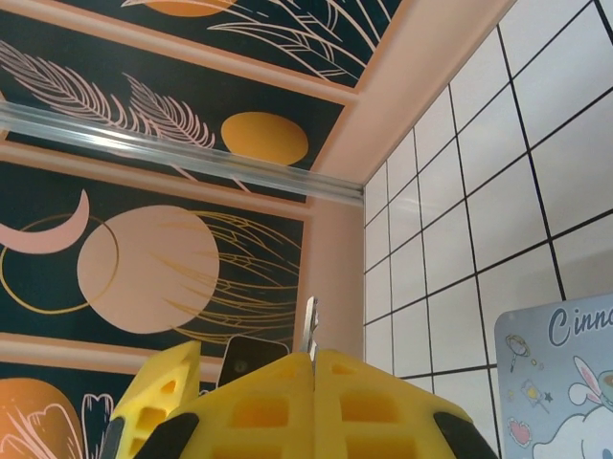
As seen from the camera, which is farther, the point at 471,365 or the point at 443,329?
the point at 443,329

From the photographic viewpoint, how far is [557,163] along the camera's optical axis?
345 mm

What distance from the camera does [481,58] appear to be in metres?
0.489

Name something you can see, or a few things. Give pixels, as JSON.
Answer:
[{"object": "key", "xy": [308, 330]}]

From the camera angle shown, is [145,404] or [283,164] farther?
[283,164]

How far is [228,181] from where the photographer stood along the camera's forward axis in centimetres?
82.9

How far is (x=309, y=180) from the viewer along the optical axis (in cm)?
86.2

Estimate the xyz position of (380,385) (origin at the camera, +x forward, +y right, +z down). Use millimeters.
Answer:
(72, 14, 29)

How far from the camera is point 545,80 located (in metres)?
0.376

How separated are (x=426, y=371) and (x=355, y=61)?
1.517ft

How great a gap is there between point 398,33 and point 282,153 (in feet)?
1.135

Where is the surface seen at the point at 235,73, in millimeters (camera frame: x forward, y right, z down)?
(624, -118, -266)

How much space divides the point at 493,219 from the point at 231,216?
53.0 cm

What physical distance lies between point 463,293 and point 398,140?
0.356 meters

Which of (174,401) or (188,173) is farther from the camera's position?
(188,173)

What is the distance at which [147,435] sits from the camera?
0.484 ft

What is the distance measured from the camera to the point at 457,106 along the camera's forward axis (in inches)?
20.59

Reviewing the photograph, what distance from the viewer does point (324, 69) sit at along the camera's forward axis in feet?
1.979
